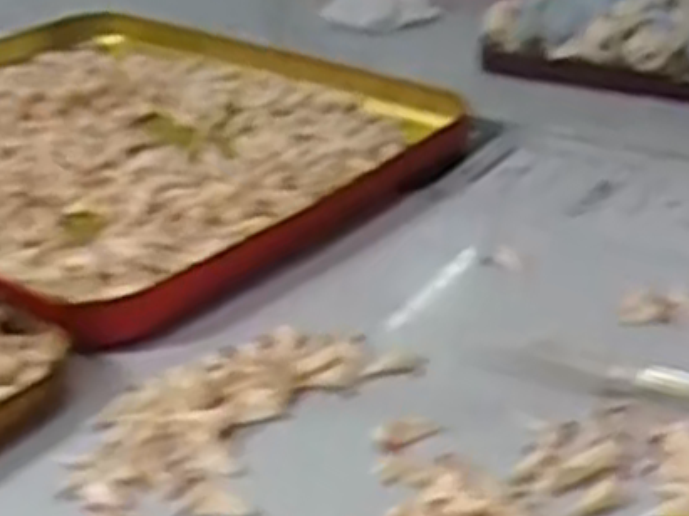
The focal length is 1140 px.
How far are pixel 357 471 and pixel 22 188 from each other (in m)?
0.200

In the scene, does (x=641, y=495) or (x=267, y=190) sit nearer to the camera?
(x=641, y=495)

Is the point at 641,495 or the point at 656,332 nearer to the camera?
the point at 641,495

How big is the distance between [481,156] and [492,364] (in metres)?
0.144

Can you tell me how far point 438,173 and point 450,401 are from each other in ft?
0.482

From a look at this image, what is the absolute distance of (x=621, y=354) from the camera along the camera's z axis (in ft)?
1.019

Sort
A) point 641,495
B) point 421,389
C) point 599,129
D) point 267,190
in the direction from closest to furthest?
point 641,495, point 421,389, point 267,190, point 599,129

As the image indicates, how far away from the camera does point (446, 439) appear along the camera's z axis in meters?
0.291

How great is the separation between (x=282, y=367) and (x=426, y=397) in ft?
0.133

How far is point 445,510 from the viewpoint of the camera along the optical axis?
0.260m

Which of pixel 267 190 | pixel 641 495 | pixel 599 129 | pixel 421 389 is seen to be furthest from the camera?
pixel 599 129

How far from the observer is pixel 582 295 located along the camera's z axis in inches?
13.71

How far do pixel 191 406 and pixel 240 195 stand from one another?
4.47 inches

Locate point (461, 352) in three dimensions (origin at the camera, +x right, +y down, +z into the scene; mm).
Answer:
(34, 27, 325)

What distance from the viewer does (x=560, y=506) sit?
0.871ft

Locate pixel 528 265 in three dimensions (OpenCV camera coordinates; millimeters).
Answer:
(61, 2, 373)

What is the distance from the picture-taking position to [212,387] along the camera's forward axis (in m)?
0.308

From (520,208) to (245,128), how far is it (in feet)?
0.430

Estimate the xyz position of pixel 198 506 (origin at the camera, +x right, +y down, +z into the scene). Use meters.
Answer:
(-0.035, 0.060, 0.272)

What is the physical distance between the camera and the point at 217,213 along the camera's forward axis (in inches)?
15.45

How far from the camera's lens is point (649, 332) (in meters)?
0.330

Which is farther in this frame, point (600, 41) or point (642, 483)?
point (600, 41)

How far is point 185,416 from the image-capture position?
297 mm
